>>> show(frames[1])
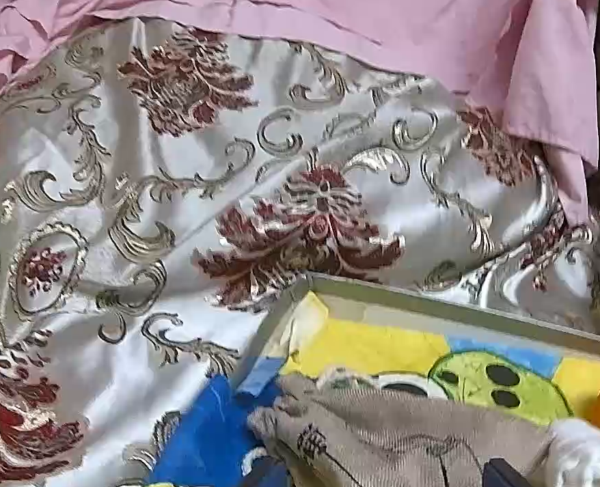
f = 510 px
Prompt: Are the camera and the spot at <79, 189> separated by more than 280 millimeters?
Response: Yes.

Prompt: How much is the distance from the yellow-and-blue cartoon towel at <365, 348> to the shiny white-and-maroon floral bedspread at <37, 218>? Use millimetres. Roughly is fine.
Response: 269

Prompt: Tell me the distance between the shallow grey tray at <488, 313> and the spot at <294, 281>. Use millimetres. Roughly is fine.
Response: 144

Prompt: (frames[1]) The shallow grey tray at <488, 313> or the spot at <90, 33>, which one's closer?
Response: shallow grey tray at <488, 313>

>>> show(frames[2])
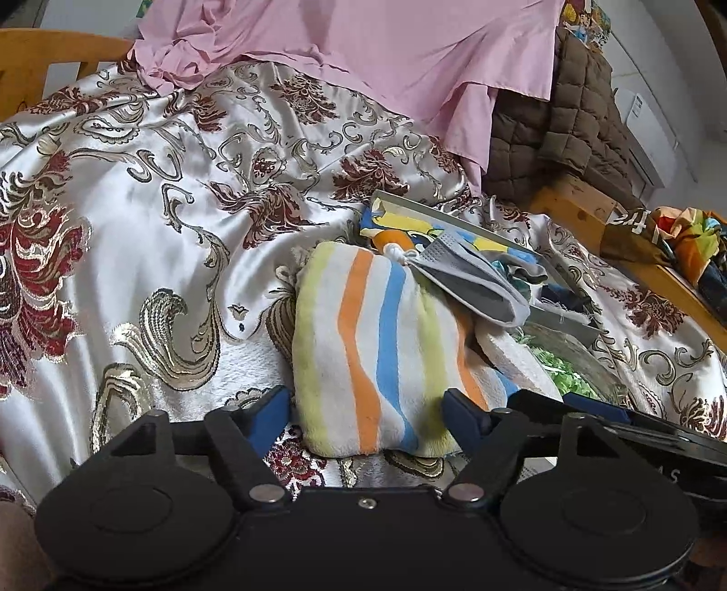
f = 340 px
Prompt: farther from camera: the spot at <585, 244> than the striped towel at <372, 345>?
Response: Yes.

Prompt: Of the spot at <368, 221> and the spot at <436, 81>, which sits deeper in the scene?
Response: spot at <436, 81>

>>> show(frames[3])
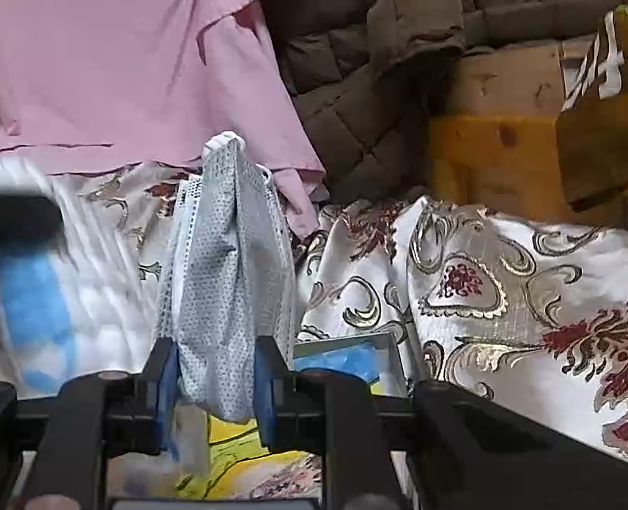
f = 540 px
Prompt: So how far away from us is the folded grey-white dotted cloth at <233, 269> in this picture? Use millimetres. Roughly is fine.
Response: 146

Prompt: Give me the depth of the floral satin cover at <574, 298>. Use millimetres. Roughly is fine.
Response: 342

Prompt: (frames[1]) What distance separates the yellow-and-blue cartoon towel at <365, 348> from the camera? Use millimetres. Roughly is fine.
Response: 349

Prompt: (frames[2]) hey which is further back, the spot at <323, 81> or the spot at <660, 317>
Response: spot at <323, 81>

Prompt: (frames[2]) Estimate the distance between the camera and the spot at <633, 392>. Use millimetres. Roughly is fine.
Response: 358

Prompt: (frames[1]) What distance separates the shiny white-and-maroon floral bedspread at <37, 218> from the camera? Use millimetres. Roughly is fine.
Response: 360

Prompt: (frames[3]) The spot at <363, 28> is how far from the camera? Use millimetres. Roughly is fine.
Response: 710

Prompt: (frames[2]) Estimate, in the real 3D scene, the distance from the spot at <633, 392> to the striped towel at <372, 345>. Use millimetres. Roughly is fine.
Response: 424

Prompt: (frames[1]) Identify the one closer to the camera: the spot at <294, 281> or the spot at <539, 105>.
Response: spot at <294, 281>

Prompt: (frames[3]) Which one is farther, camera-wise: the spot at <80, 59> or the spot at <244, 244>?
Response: spot at <80, 59>

